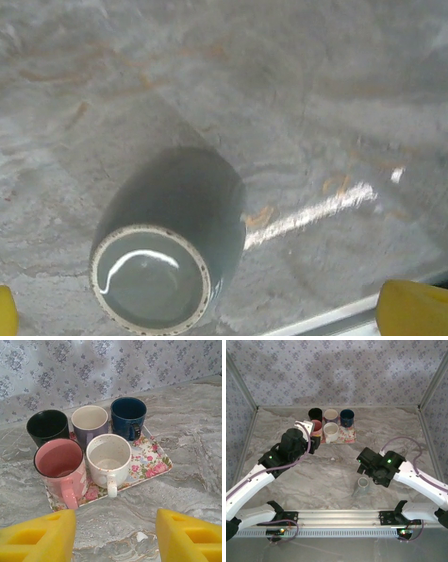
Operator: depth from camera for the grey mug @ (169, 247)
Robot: about 14.7 centimeters
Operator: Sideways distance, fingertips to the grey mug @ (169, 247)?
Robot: left by 1.1 centimeters
